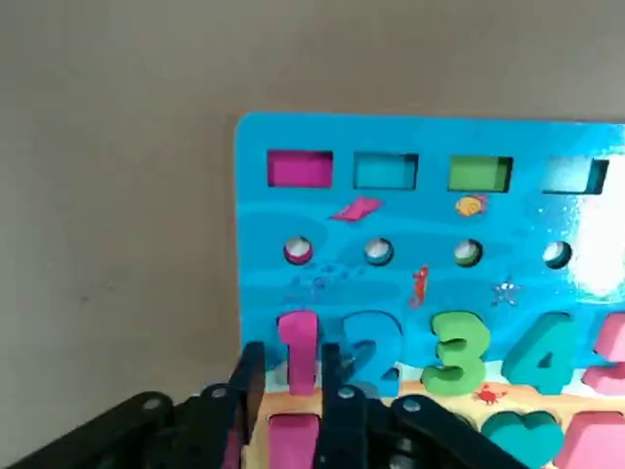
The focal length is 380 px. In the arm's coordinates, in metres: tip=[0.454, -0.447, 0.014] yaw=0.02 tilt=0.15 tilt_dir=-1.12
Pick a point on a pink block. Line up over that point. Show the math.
Pink block: pixel (596, 434)
Going straight down, the gripper lands at: (294, 346)
Offset right in the image ≈ 0.145 m
Offset up in the image ≈ -0.051 m
Image right, in the arm's axes = (cos(yaw), sin(yaw)) = (cos(0.02), sin(0.02)) = (1.000, 0.020)
Image up, in the arm's axes = (-sin(yaw), cos(yaw)) = (-0.020, 1.000)
Move = offset right * image right + offset up * image up = 0.145 * (1.000, 0.020) + (-0.051) * (-0.020, 1.000) = (0.146, -0.048) m
Goal = tip + move = (0.454, -0.447) + (0.146, -0.048) = (0.600, -0.495) m
Distance to move = sqrt(0.146^2 + (-0.048)^2) = 0.154 m
Already lined up (within 0.02 m)? 0.154 >= 0.02, so no
